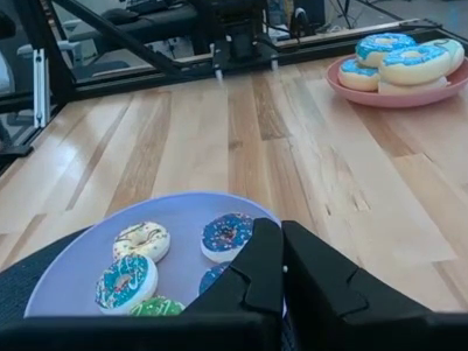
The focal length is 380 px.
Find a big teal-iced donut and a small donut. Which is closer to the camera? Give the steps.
Big teal-iced donut: pixel (414, 65), depth ≈ 44.6 cm
Small donut: pixel (228, 231), depth ≈ 30.8 cm
Depths: 30.8 < 44.6
Closer to the camera: small donut
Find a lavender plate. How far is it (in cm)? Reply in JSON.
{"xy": [62, 296], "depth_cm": 28.2}
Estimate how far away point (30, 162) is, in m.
0.534
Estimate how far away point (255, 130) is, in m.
0.511
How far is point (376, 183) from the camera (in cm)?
37.0
